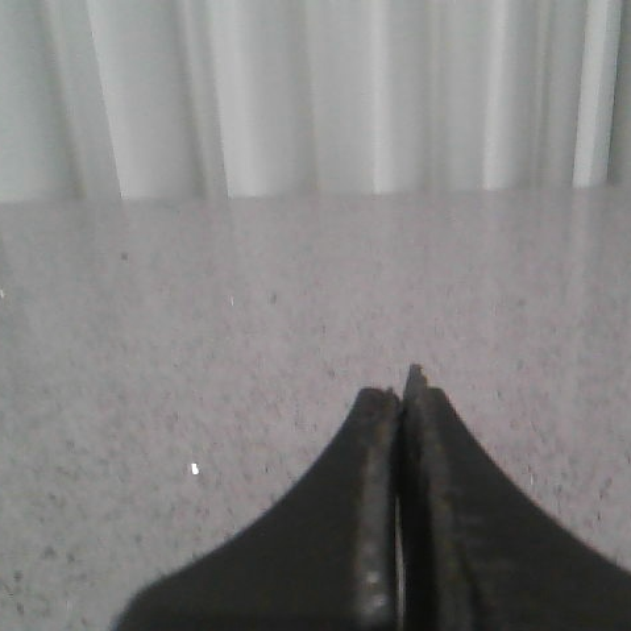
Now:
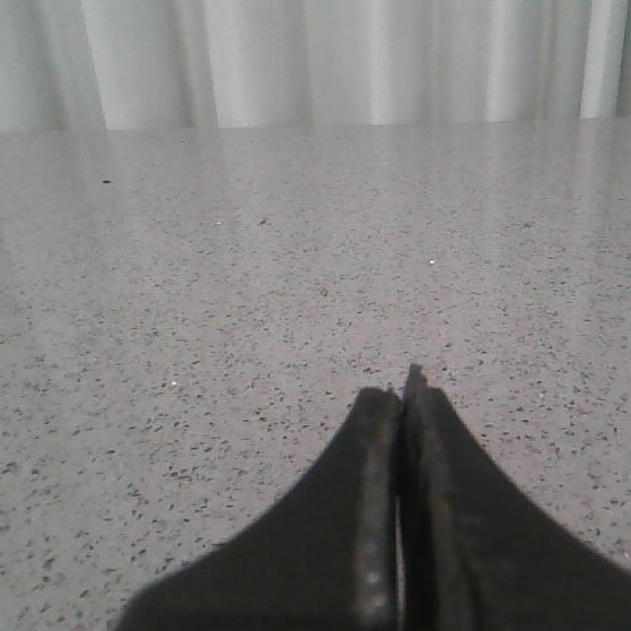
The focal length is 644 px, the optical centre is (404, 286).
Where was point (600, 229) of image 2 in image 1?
[589, 307]
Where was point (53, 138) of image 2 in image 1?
[71, 207]
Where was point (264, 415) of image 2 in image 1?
hidden
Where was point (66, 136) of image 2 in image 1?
[83, 204]
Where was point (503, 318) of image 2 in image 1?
[498, 399]
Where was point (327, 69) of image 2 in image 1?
[332, 141]
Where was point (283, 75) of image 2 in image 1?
[291, 147]
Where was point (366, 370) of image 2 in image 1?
hidden
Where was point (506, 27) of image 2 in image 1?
[501, 103]
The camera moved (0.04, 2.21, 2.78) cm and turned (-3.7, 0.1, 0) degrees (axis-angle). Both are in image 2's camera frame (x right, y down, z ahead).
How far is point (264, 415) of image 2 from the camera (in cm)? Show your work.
Same point in image 1: hidden, so can't triangulate
Depth by eye ≈ 25.3 cm
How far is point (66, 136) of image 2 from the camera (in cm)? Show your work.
Same point in image 1: (83, 204)
Lens distortion: small
With the camera's turn undone = (83, 204) rotated by (3.7, -0.1, 0) degrees = (78, 161)
Parallax in y = 161 - 136 = 25 px
Pixels from centre = 161 - 286 = -125 px
Depth = (focal length * move down - pixels from centre * move ahead) / parallax = (644 * 2.21 - (-125) * 2.78) / 25 = (1423.24 - (-347.5)) / 25 = 1770.74 / 25 = 70.8 cm
